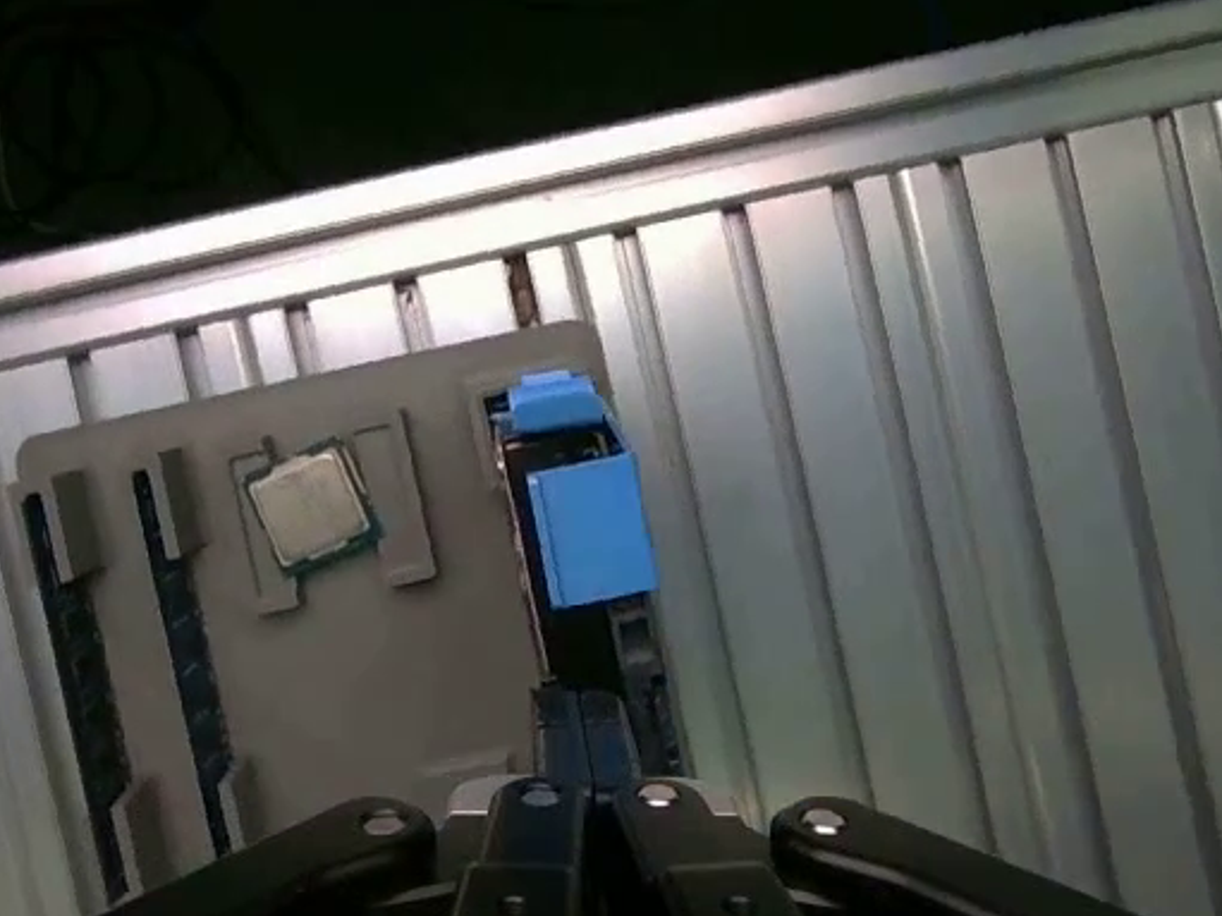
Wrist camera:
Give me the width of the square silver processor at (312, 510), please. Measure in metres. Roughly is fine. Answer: 0.03
